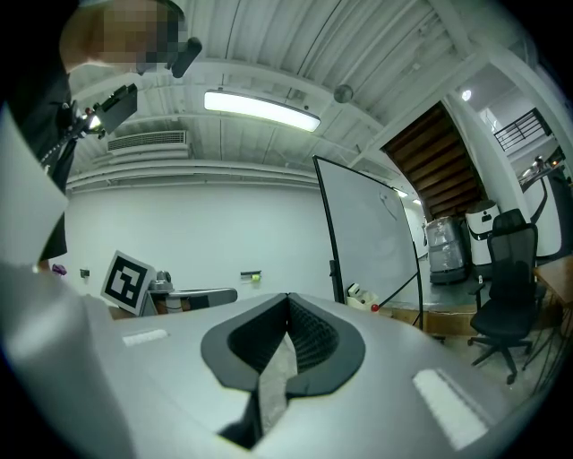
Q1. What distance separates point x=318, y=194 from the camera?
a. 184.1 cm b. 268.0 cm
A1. b

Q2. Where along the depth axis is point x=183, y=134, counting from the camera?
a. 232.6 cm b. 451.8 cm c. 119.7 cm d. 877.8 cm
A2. c

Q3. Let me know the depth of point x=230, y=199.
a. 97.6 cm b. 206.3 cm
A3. b

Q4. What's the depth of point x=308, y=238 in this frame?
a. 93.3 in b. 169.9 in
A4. a

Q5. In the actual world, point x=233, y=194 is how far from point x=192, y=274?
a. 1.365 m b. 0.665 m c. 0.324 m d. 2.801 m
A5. a

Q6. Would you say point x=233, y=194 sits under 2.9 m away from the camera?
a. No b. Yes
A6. b

